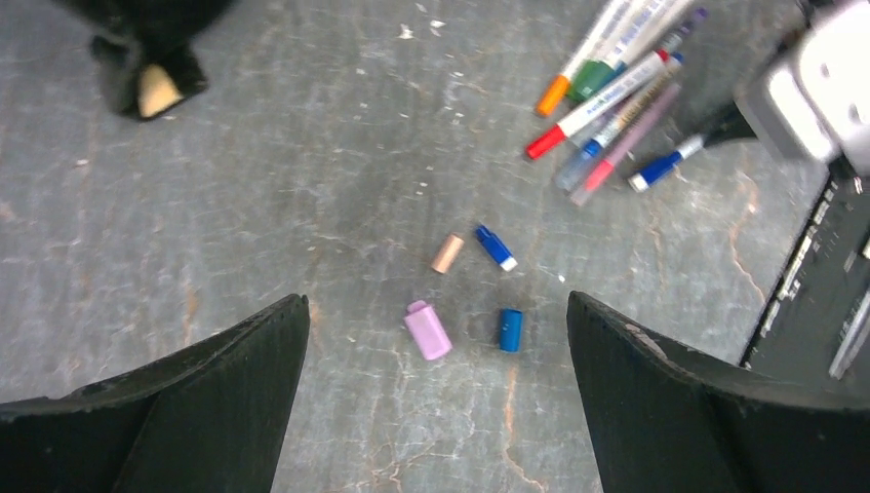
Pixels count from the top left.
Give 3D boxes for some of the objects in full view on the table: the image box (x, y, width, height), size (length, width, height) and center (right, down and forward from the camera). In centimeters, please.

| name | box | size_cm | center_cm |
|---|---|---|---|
| pink marker | [526, 50, 144, 109] | [12.2, 1.5, 2.3] | [12.1, -10.5, 33.2] |
| pink marker cap | [404, 300, 48, 61] | [4.3, 2.3, 1.7] | [-0.6, 6.4, 34.6] |

